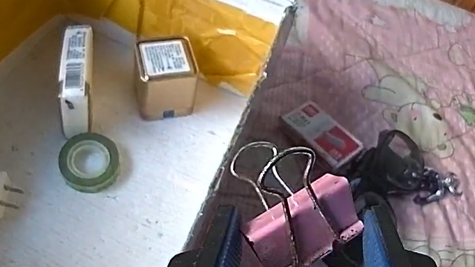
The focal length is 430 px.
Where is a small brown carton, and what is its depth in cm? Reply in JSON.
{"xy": [167, 77], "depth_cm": 31.7}
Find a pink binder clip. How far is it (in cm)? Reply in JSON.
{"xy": [299, 227], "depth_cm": 12.5}
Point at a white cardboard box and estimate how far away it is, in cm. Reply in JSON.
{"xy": [166, 167], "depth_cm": 32.4}
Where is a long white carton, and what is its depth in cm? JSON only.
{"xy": [76, 77], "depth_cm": 28.3}
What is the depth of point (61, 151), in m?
0.29
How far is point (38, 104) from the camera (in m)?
0.31
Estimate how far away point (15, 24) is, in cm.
30.8
